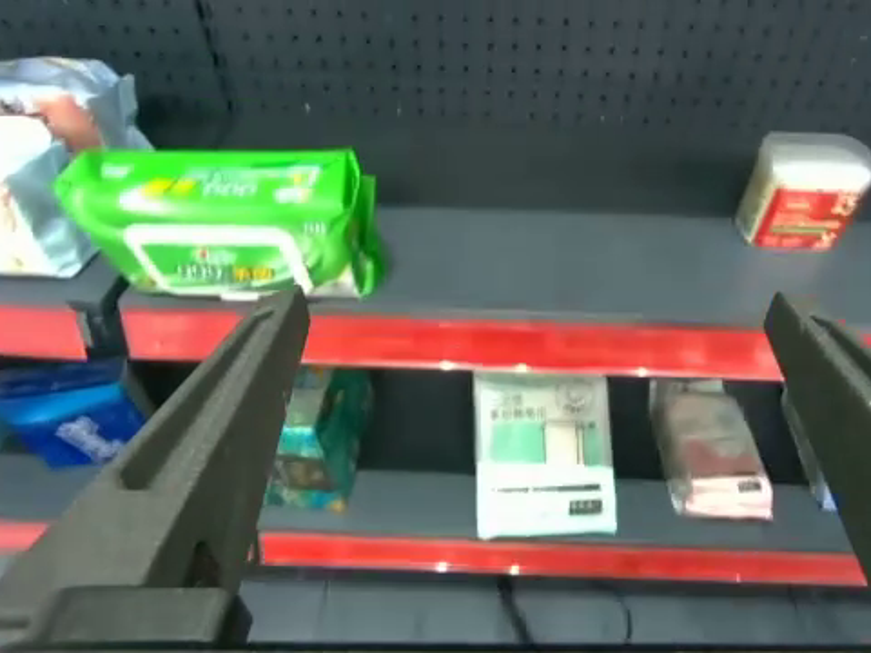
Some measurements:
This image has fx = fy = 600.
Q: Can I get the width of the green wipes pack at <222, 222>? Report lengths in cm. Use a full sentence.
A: For the green wipes pack at <222, 222>, the width is 10.4 cm.
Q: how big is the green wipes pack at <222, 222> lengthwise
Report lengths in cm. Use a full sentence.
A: In real life, the green wipes pack at <222, 222> is about 20.3 cm long.
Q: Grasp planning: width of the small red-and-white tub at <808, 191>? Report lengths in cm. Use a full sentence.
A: Edge to edge, the small red-and-white tub at <808, 191> spans 8.7 cm.
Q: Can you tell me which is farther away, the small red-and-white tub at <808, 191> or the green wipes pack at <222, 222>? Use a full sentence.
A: Of the small red-and-white tub at <808, 191> and the green wipes pack at <222, 222>, the more remote from the camera is the small red-and-white tub.
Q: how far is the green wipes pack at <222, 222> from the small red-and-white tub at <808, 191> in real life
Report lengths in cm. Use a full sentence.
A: The 3D distance between the small red-and-white tub at <808, 191> and the green wipes pack at <222, 222> comes to 44.0 cm.
